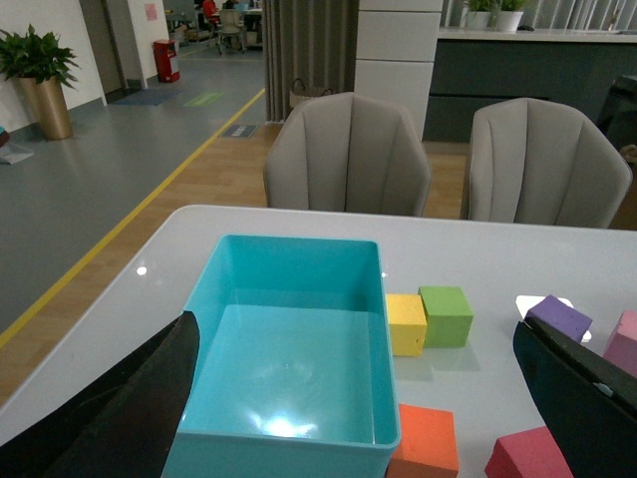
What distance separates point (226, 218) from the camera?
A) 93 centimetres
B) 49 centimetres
A)

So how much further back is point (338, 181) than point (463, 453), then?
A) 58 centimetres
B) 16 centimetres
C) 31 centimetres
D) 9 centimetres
A)

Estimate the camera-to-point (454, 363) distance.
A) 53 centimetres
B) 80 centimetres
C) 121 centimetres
A)

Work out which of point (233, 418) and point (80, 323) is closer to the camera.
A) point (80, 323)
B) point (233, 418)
B)

